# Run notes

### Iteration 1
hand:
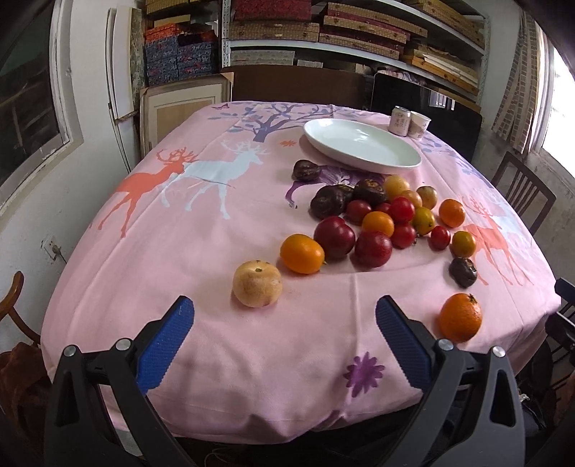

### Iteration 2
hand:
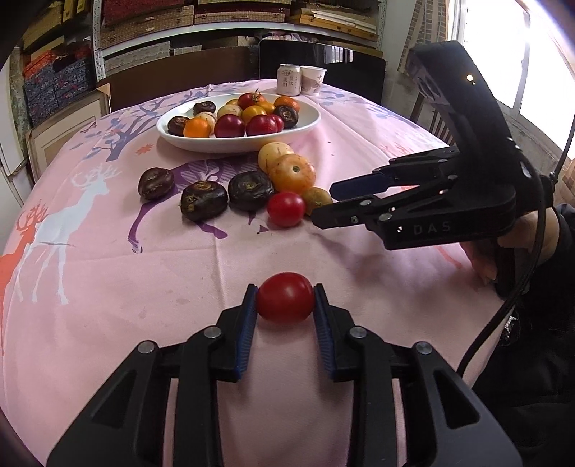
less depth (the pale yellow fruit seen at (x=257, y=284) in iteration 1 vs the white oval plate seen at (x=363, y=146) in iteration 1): The pale yellow fruit.
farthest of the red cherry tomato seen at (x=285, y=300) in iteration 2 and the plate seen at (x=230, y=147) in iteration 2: The plate.
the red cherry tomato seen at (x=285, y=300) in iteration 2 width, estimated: 30 mm.
